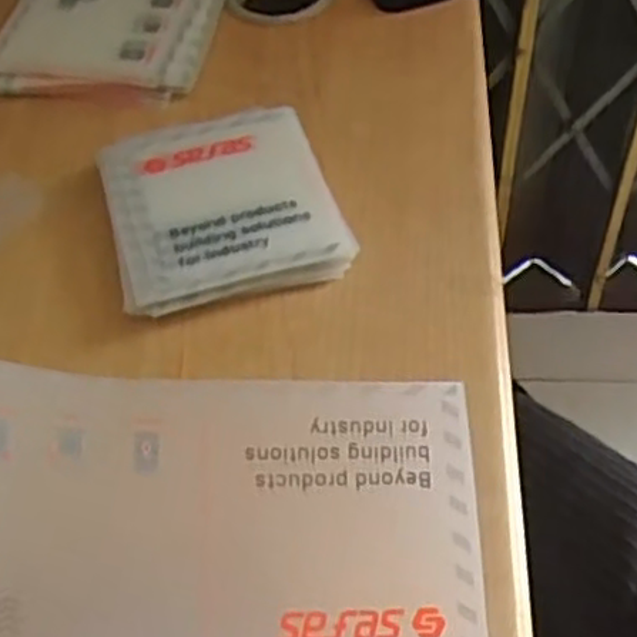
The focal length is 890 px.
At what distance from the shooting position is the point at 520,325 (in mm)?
1333

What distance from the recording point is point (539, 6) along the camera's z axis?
1001 mm

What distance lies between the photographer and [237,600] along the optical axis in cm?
28.7

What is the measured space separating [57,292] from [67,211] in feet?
0.18

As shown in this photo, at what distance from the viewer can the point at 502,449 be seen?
1.165 ft

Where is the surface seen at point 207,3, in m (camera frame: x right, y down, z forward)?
(-0.064, -0.181, 0.534)

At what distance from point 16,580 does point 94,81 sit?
12.24 inches

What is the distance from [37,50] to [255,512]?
33.1 cm

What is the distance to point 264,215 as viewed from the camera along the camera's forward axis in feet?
1.39

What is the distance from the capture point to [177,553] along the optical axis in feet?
0.96

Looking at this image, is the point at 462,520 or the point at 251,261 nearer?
the point at 462,520

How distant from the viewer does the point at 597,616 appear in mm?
521

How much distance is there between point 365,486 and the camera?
0.31 m

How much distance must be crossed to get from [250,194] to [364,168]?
2.39 inches

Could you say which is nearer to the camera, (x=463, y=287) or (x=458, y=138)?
(x=463, y=287)

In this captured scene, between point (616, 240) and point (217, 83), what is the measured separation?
0.92 metres

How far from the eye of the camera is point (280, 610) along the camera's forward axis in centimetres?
28.7

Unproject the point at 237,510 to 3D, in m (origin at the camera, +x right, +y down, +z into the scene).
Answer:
(-0.028, 0.066, 0.301)

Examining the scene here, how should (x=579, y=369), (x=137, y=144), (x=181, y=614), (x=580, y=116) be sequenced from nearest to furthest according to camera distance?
(x=181, y=614) → (x=137, y=144) → (x=580, y=116) → (x=579, y=369)

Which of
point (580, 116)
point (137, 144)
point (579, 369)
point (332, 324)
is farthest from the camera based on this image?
point (579, 369)

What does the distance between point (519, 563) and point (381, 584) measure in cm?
6.5

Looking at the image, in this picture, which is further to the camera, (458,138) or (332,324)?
(458,138)

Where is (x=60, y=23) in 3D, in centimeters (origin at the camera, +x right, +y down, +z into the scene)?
(-14.7, -16.7, 52.9)
